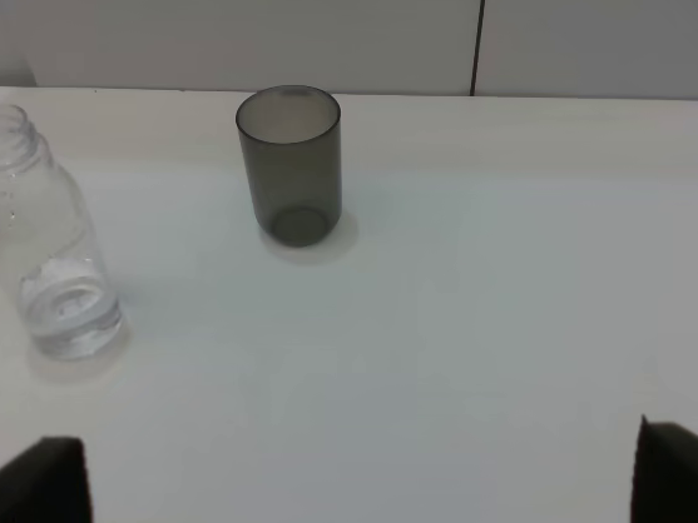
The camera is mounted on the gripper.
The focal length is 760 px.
Input: How far off is pixel 189,357 from whoever took this picture?
Output: 50 centimeters
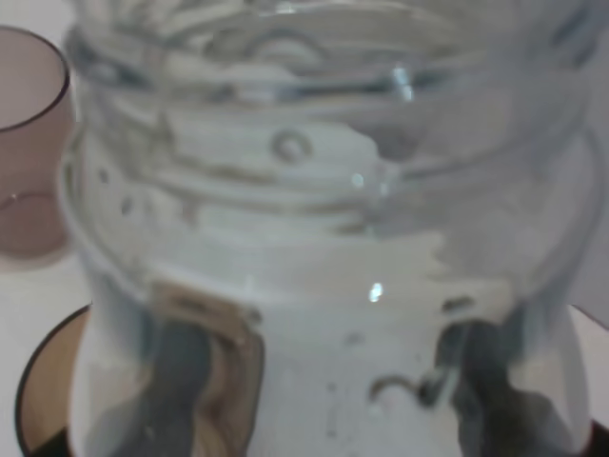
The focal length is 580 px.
Input: How far off is pixel 588,409 from whoever took this picture?
Output: 38 centimeters
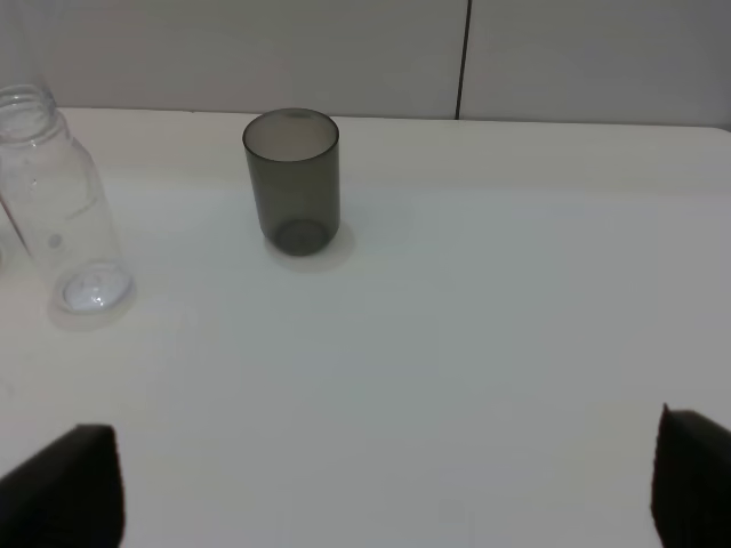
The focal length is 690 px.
Input: How far off is pixel 647,24 from whoever took this picture?
Output: 66 centimeters
